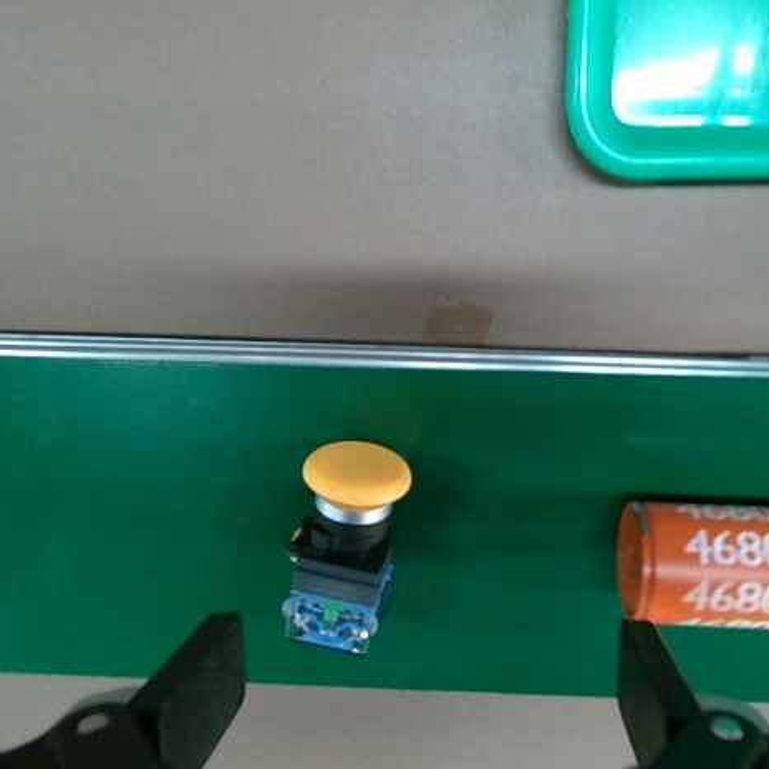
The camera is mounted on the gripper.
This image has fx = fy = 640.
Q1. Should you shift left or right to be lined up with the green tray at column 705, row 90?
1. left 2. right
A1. 2. right

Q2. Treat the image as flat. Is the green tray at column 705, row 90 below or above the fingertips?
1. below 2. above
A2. 2. above

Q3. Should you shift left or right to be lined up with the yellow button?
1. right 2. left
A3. 2. left

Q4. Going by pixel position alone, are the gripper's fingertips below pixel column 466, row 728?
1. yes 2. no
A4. 2. no

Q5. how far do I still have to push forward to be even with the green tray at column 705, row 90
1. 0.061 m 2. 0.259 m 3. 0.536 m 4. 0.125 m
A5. 4. 0.125 m

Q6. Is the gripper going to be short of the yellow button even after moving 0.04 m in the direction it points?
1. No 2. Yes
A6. 2. Yes

